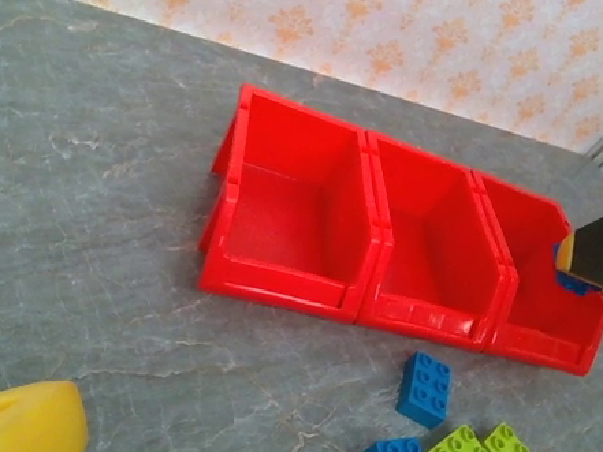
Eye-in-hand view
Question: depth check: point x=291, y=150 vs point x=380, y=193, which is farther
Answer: point x=291, y=150

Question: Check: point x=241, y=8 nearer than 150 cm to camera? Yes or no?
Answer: Yes

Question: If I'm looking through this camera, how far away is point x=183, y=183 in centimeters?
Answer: 46.4

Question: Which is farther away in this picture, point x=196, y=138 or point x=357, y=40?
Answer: point x=357, y=40

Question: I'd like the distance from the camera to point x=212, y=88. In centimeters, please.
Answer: 57.1

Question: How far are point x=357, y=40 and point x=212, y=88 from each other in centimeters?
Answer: 23.1

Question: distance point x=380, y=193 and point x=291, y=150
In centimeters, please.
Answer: 10.7

